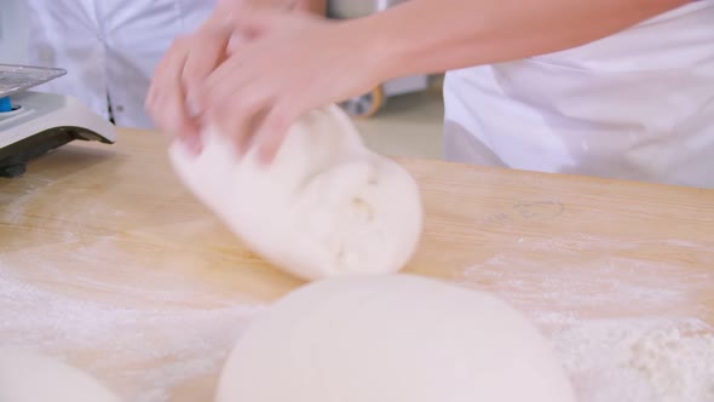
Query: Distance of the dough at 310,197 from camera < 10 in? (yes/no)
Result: No.
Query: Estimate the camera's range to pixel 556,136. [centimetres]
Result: 108.9 cm.
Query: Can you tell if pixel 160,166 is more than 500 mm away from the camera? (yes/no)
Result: Yes.
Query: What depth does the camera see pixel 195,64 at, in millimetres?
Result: 953 mm.
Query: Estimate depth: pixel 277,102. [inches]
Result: 33.7 in.
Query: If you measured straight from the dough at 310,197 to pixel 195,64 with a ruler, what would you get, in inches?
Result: 7.2 in.
